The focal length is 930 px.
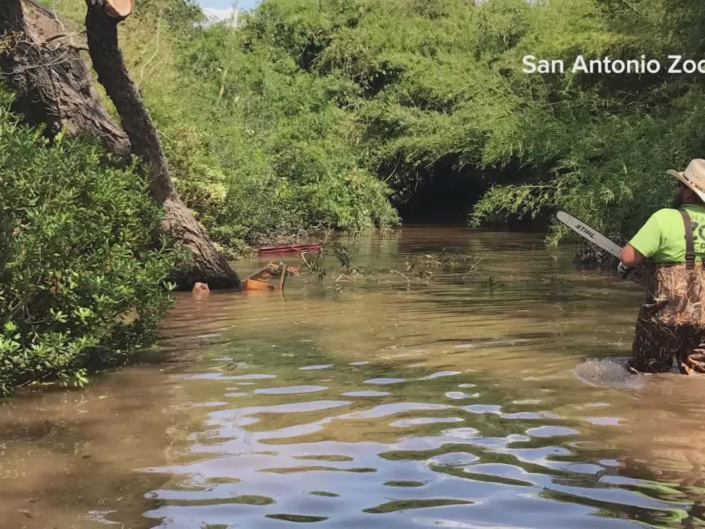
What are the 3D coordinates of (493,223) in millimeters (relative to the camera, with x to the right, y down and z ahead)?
(4803, -1408, 31783)

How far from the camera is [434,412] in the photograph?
631cm

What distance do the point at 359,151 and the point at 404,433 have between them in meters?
25.5

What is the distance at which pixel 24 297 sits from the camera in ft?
22.5

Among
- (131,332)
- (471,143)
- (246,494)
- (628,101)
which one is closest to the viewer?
(246,494)

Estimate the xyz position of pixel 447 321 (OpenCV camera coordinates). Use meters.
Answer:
(1.06, 0.63, 10.38)

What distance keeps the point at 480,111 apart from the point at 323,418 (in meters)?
20.9

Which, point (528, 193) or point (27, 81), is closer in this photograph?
point (27, 81)

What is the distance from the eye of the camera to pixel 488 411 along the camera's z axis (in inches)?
250

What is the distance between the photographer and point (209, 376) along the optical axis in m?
7.49

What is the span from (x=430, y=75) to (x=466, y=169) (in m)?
4.61

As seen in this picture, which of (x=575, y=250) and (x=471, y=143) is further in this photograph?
(x=471, y=143)

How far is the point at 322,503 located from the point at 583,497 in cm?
127

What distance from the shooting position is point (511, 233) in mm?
26714

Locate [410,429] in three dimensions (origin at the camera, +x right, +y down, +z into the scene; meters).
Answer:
(0.37, 1.04, 5.89)

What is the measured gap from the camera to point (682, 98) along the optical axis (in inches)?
585

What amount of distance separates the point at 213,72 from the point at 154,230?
21.2 metres

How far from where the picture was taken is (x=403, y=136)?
29.8 metres

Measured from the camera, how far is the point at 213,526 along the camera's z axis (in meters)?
4.21

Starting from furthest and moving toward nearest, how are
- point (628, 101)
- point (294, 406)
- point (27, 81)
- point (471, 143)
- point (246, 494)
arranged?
1. point (471, 143)
2. point (628, 101)
3. point (27, 81)
4. point (294, 406)
5. point (246, 494)

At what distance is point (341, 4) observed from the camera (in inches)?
1331

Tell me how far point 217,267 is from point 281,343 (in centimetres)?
456

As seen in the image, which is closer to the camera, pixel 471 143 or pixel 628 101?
pixel 628 101
